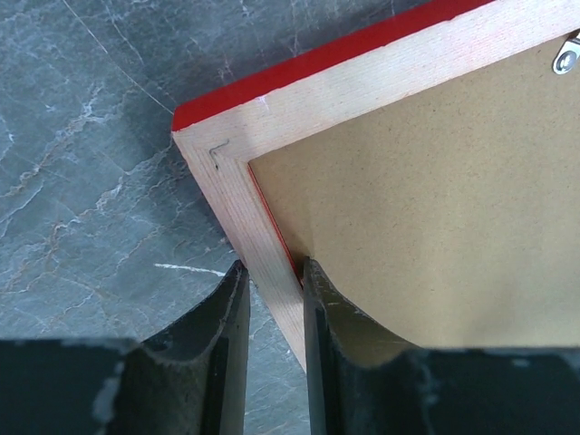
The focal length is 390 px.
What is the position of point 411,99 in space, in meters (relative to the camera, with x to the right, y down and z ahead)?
(0.037, -0.036, 0.120)

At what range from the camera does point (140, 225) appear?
0.14 meters

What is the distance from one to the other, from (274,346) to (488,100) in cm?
14.1

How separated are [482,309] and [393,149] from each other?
108 mm

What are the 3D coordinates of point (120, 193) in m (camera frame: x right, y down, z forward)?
(-0.057, -0.008, 0.130)

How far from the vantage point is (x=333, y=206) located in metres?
0.14

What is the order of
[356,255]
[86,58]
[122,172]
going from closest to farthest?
[86,58] → [122,172] → [356,255]

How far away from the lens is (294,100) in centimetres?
10.5

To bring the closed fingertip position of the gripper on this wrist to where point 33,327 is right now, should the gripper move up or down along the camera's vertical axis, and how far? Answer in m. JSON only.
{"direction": "down", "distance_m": 0.026}

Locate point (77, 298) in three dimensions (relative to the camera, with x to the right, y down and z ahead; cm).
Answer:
(-8.4, 3.2, 15.3)

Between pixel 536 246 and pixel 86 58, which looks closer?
pixel 86 58

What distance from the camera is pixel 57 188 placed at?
4.93 inches

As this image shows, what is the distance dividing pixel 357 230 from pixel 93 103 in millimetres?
97

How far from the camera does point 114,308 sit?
159mm

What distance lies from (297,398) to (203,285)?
10.8 centimetres

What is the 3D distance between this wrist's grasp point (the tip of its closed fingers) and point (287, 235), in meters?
0.01

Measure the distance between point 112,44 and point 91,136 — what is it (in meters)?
0.03

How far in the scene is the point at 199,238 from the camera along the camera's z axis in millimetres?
147

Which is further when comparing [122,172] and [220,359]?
[122,172]

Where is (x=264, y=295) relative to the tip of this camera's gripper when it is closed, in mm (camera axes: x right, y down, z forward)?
(-5, 10, -4)

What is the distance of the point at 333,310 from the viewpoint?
94 mm

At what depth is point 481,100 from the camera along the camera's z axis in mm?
124

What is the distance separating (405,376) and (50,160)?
0.12m

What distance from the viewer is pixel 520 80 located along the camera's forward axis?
0.12m

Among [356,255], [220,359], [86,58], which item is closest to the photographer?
[220,359]

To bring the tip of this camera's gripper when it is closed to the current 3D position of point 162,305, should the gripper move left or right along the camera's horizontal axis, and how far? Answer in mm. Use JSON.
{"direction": "left", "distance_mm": 49}

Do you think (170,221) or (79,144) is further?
(170,221)
